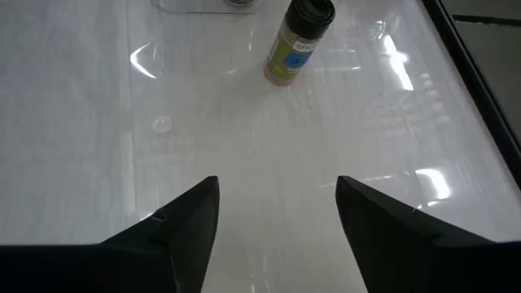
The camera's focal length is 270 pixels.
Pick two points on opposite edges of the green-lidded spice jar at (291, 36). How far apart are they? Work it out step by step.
Real size ≈ 4.1 cm
Endpoints: (279, 30), (314, 48)
Size in pixels = √((314 − 279)² + (48 − 30)²) = 39 px
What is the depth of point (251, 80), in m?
0.33
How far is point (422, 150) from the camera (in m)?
0.36
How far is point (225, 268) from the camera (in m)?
0.25
